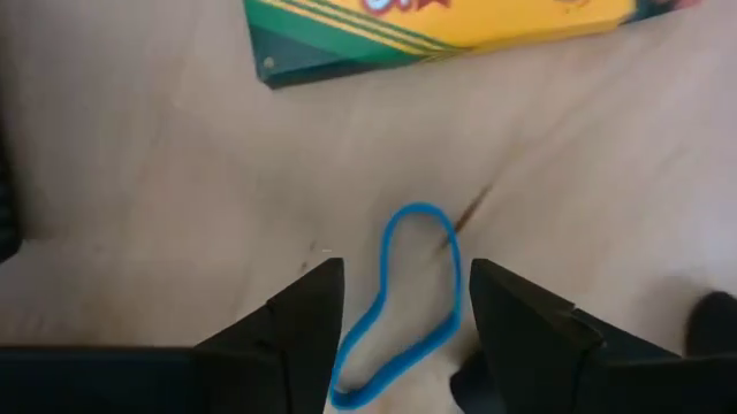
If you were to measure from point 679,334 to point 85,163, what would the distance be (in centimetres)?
20.1

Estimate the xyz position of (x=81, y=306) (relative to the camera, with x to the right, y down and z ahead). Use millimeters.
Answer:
(-104, 34, 132)

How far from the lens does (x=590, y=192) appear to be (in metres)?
0.112

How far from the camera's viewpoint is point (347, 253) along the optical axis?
12.1cm

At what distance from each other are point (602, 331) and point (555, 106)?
0.068 meters

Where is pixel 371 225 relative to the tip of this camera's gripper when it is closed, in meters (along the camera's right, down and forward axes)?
(-0.010, -0.014, 0.009)

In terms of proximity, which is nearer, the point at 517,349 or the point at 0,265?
the point at 517,349

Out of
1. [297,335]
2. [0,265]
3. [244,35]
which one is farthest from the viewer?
[0,265]

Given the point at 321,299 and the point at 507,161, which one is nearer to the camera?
the point at 321,299

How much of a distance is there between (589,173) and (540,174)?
0.047 feet

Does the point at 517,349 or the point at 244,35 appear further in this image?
the point at 244,35

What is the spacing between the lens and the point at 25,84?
0.116 metres

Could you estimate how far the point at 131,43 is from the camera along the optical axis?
0.112 metres

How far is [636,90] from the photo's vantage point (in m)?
0.105

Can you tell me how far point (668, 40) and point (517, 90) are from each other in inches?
1.65

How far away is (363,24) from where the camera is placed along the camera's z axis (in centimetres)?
9.7

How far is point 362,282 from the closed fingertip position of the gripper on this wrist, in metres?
0.020

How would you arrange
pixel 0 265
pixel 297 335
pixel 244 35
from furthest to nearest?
pixel 0 265 > pixel 244 35 > pixel 297 335

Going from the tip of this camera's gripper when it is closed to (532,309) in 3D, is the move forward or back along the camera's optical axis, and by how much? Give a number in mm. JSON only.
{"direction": "back", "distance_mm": 37}

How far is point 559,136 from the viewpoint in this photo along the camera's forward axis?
0.358ft

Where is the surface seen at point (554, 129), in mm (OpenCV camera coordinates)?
(54, -24, 109)

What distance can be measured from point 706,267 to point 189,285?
0.167m

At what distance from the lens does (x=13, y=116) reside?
4.66 inches

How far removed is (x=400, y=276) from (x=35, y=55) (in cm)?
13.3

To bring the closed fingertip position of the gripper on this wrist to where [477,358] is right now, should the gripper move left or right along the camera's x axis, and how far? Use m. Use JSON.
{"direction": "right", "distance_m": 0.025}

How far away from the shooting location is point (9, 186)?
119 mm

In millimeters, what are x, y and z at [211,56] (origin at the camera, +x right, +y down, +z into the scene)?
(-48, -46, 111)
